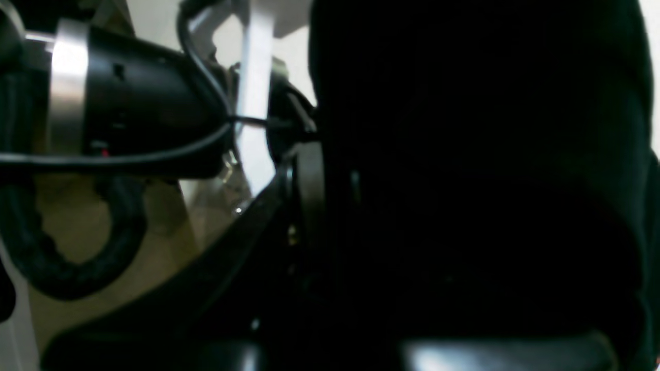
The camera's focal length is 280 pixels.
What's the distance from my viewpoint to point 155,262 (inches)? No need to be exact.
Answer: 40 in.
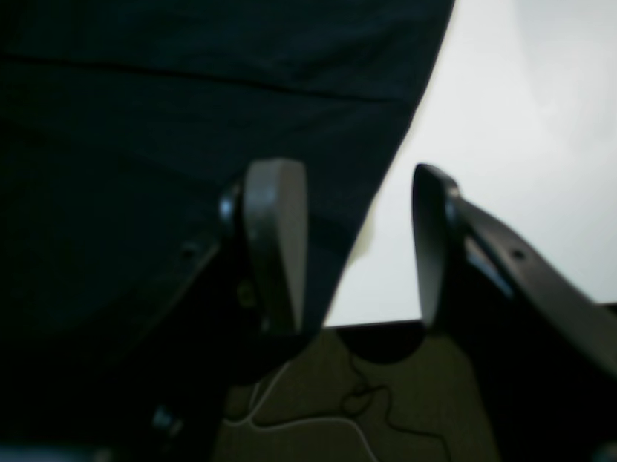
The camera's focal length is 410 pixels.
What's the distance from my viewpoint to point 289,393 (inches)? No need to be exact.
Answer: 34 in.
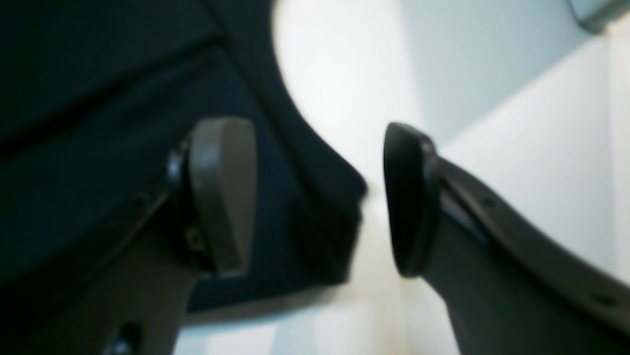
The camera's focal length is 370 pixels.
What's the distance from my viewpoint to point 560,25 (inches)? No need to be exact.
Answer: 10 in.
